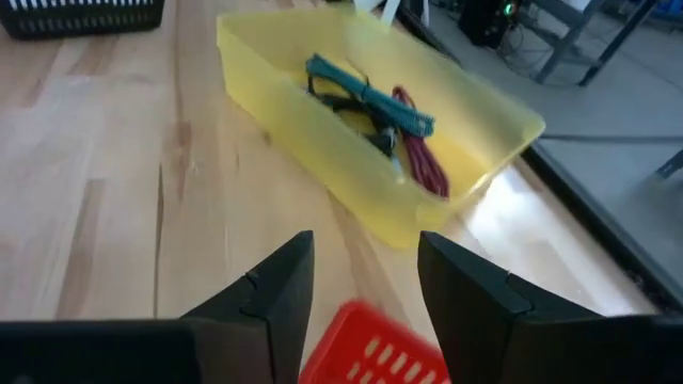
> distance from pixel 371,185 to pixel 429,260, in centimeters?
14.6 cm
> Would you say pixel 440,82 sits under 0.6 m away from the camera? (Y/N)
Y
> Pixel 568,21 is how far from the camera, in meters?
2.731 m
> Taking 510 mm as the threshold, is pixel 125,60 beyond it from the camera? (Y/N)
N
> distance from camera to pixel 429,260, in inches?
3.6 in
